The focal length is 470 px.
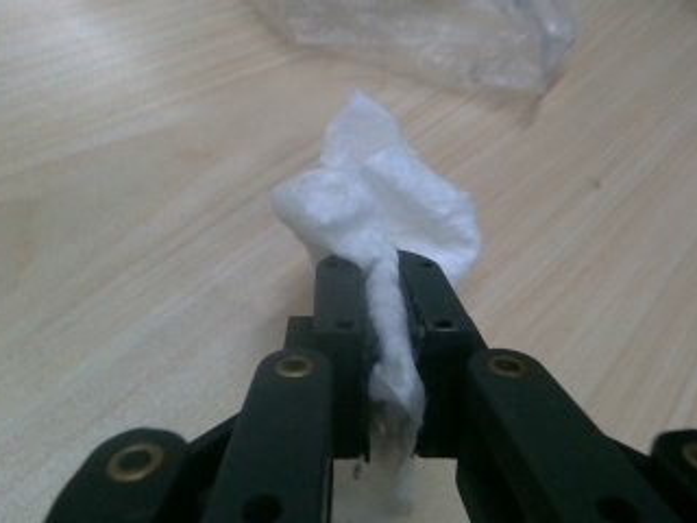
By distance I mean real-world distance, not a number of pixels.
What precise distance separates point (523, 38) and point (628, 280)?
0.105 metres

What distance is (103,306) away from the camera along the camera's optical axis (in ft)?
0.396

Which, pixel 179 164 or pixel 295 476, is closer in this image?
pixel 295 476

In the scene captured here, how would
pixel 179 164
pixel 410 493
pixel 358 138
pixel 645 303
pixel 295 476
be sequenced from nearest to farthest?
pixel 295 476 → pixel 410 493 → pixel 358 138 → pixel 179 164 → pixel 645 303

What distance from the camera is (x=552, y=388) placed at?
0.219 ft

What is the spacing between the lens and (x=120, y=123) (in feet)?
0.491

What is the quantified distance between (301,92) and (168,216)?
0.239 feet

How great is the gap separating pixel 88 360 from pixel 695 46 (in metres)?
0.342

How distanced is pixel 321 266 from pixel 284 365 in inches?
1.14

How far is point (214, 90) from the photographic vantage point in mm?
166

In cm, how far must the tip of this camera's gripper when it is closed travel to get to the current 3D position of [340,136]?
4.0

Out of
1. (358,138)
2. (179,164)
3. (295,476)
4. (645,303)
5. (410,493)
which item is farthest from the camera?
(645,303)

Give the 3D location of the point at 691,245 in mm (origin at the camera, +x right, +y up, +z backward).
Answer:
(135, 6, -191)

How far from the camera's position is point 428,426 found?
3.22 inches

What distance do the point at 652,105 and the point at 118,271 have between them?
0.249 meters

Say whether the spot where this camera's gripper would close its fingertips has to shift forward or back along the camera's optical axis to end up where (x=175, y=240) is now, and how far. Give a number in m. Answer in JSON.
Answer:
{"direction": "forward", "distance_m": 0.021}

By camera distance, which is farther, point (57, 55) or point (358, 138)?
point (57, 55)

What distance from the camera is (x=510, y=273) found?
0.527 ft

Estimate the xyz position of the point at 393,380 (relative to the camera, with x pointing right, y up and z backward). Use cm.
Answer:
(0.7, -2.0, -7.9)

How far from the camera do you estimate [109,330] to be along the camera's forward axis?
4.66 inches

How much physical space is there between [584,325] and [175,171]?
141 mm

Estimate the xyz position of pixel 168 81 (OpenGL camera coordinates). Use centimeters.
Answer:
(-6.3, 6.3, -16.3)

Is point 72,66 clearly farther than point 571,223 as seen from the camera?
No

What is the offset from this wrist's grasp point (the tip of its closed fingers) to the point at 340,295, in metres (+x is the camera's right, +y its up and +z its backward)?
(-0.006, 0.001, 0.028)

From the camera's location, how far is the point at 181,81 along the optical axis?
0.165 m

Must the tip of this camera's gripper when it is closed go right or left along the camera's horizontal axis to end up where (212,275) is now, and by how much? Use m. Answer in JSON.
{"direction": "left", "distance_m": 0.043}

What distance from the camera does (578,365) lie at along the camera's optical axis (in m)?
0.150
